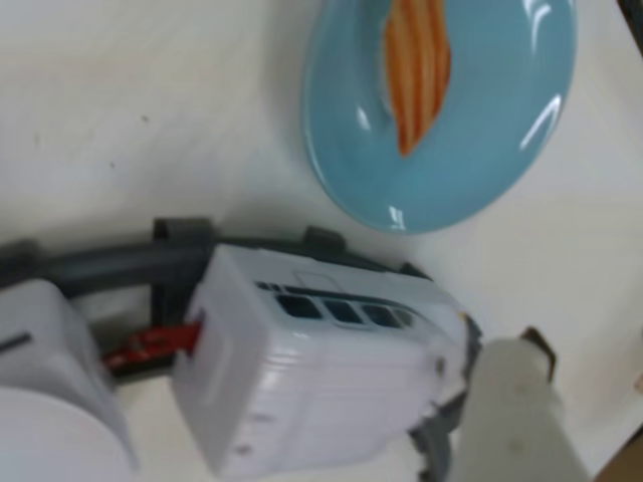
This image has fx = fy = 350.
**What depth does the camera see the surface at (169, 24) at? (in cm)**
Approx. 9.5cm

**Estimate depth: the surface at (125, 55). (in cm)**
Approx. 9.6cm

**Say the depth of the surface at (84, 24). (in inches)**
Approx. 3.6in

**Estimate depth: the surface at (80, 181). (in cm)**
Approx. 10.5cm

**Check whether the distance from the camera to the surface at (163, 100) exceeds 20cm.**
No

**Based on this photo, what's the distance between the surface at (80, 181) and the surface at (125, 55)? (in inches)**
Approx. 1.5in

